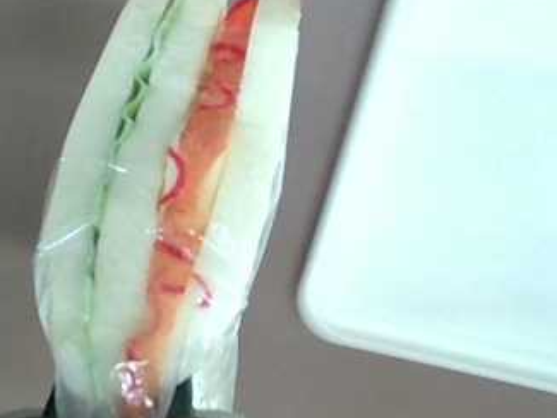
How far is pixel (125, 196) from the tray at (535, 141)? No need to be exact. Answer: 31 centimetres
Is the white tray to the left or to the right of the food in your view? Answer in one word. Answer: Right
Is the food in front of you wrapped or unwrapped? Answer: It is wrapped in clear plastic.
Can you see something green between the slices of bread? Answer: Yes, there is a thin green layer between the slices of bread.
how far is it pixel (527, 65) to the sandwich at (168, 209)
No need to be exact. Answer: 30 centimetres
